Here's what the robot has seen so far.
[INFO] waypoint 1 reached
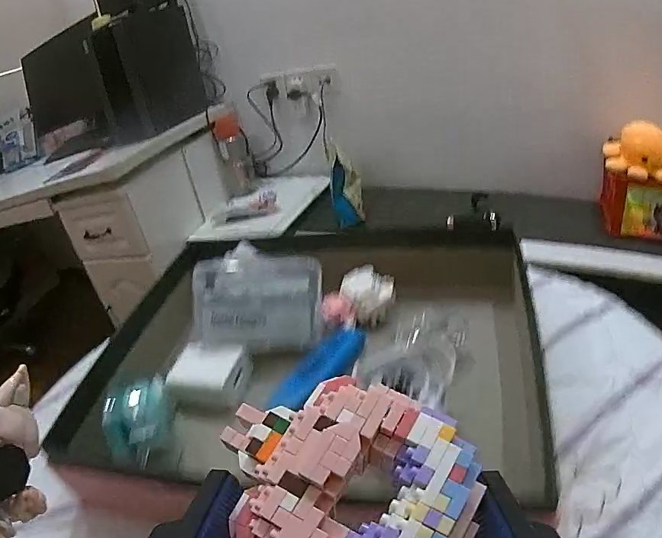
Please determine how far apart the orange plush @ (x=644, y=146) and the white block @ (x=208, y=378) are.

104.0 cm.

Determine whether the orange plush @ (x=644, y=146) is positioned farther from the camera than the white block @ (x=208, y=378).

Yes.

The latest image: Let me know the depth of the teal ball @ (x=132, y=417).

25.1 cm.

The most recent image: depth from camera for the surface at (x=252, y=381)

32.1 cm.

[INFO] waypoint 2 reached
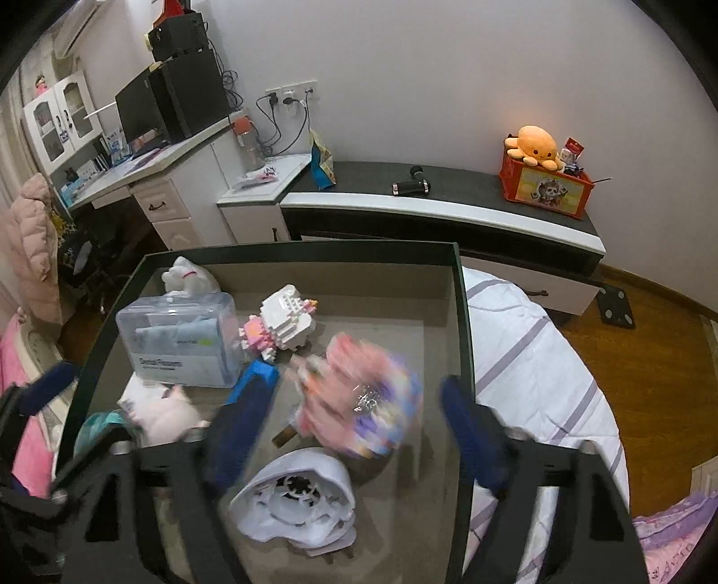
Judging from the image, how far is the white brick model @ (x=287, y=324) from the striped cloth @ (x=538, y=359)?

17.8 cm.

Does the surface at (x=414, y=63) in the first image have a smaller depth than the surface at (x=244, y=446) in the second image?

No.

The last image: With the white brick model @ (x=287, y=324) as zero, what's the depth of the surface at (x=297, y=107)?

74.0 cm.

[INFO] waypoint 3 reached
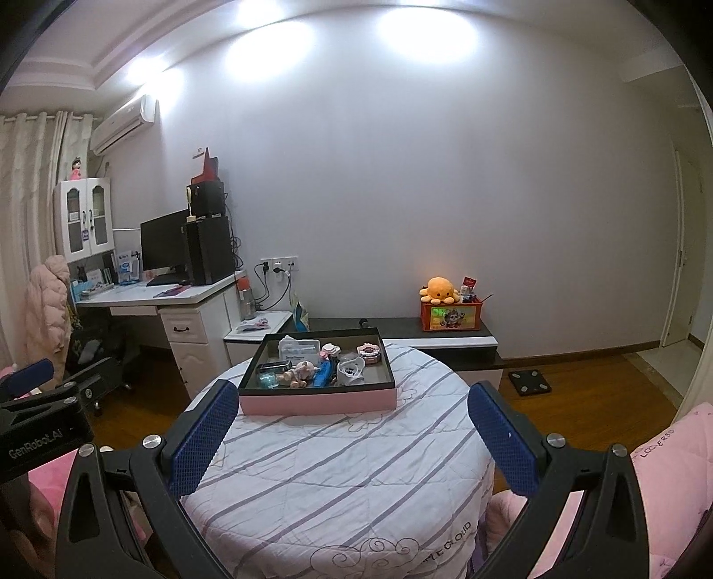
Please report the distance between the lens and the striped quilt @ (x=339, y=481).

31.8 cm.

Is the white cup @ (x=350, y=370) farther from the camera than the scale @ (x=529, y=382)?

No.

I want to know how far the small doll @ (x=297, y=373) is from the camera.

52.2 cm.

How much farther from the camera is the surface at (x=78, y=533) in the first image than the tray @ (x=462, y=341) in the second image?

9.3 cm.

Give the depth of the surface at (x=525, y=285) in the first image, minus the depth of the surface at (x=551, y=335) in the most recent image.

-127.5 cm.

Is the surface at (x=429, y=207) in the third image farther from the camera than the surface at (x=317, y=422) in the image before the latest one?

Yes.

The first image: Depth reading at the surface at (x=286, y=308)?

31.8 cm.

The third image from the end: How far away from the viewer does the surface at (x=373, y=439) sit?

10.3 cm.

